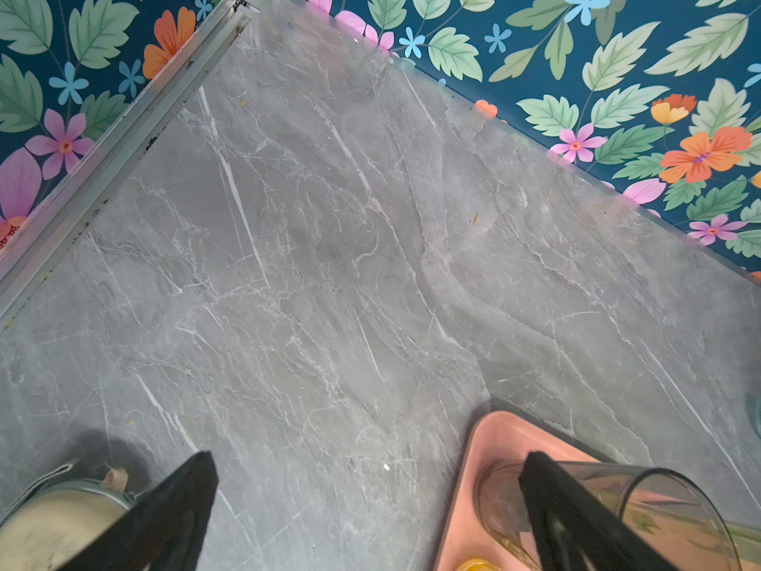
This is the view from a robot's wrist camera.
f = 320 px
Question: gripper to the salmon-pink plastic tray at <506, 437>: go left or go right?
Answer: right

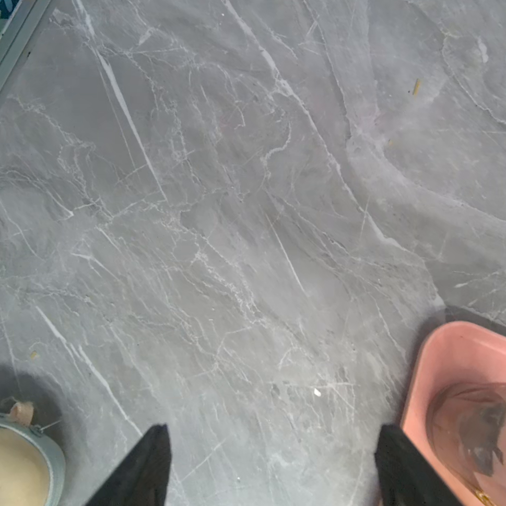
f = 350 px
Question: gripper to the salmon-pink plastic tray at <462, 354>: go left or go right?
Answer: right

